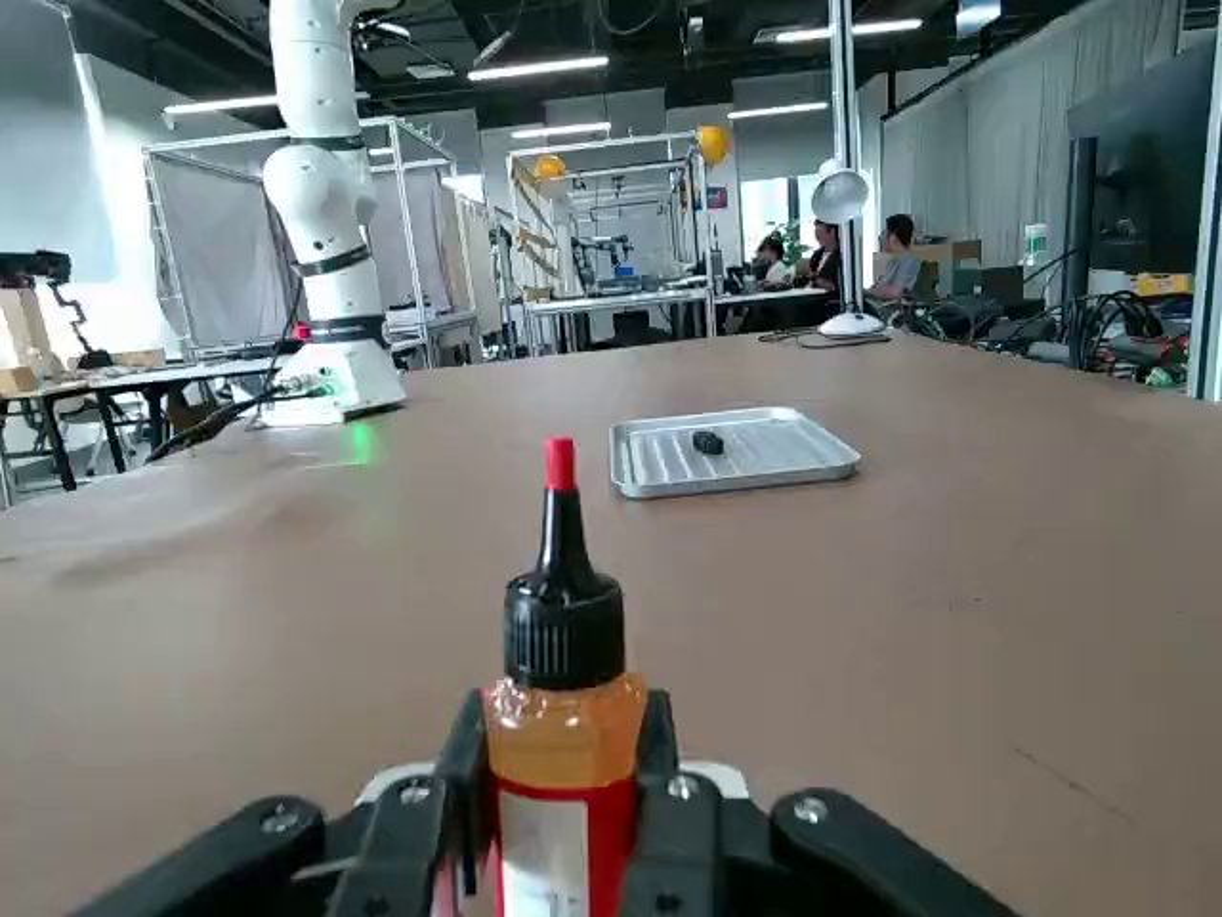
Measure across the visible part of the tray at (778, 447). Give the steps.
True size ~ 19.8 cm
Edge pixels: (612, 463), (836, 439)
Size in pixels = sqrt((836 - 612)**2 + (463 - 439)**2) = 225 px
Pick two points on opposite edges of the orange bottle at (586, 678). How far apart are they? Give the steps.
True size ~ 2.4 cm
Edge pixels: (505, 678), (638, 678)
Size in pixels = 638 - 505 = 133 px
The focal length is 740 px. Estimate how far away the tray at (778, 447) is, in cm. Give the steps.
Distance = focal length * true size / size in pixels = 740 * 19.8 / 225 = 65.1 cm
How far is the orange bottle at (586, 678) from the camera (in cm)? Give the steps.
Distance = focal length * true size / size in pixels = 740 * 2.4 / 133 = 13.4 cm
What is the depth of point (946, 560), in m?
0.40
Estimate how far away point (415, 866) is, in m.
0.09
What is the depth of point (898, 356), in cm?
118.7
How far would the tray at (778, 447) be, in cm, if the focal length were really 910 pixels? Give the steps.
Distance = focal length * true size / size in pixels = 910 * 19.8 / 225 = 80.1 cm
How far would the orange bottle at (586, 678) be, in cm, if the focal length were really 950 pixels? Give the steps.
Distance = focal length * true size / size in pixels = 950 * 2.4 / 133 = 17.1 cm
